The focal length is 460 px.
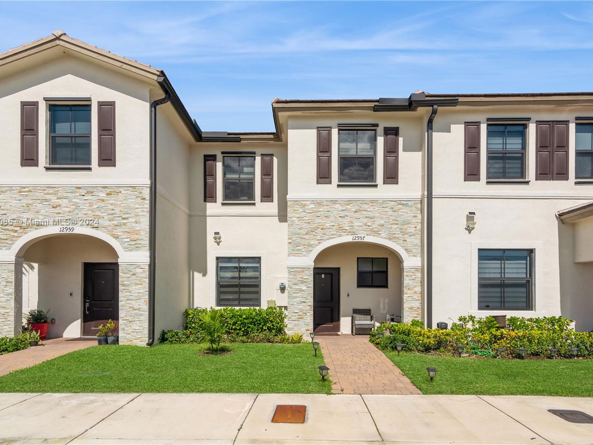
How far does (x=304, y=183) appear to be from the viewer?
45.8 ft

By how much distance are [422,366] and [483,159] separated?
6.77 m

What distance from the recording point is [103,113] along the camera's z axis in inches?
486

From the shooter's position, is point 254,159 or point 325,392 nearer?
point 325,392

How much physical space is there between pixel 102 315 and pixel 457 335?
10.6 m

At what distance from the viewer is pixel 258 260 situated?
15.8 m

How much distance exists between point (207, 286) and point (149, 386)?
7530 millimetres

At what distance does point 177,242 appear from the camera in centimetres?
1464

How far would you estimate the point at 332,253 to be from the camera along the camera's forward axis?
50.4 ft

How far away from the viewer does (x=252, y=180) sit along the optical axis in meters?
16.2

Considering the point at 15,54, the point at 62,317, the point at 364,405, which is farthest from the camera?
the point at 62,317

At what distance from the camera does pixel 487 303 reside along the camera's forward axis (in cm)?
1331

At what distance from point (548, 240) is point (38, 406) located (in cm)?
1323

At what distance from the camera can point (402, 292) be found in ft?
45.7

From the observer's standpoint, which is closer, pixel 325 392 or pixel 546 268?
pixel 325 392

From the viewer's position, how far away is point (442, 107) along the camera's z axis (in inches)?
522

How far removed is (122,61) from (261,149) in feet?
18.4

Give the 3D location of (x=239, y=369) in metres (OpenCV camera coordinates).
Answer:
(-1.19, 3.06, 9.52)

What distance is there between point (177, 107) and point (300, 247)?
18.1 ft

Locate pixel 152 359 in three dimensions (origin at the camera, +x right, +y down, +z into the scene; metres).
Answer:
(-3.28, 3.11, 10.39)

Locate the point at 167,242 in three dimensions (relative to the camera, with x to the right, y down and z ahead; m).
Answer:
(-3.83, 0.59, 13.63)

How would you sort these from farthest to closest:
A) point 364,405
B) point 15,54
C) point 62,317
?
point 62,317 > point 15,54 > point 364,405

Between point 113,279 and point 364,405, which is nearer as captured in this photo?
point 364,405
